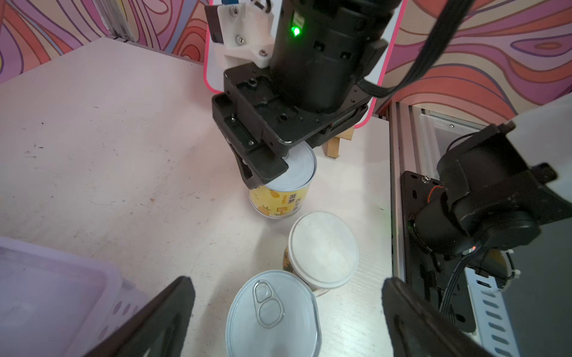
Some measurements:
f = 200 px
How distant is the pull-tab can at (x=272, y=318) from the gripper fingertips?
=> The pull-tab can at (x=272, y=318) lies roughly 3.3 inches from the fingertips.
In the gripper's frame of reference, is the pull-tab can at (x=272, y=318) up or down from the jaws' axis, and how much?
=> For the arm to point straight at the pull-tab can at (x=272, y=318), its up/down shift in gripper coordinates is 3.1 inches down.
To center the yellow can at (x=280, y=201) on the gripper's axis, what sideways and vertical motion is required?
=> To line the gripper up with the yellow can at (x=280, y=201) in its own frame, it should move 0.3 inches left and 1.1 inches down.
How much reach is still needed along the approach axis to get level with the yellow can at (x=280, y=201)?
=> The approach-axis offset between the TCP and the yellow can at (x=280, y=201) is 4.4 inches.
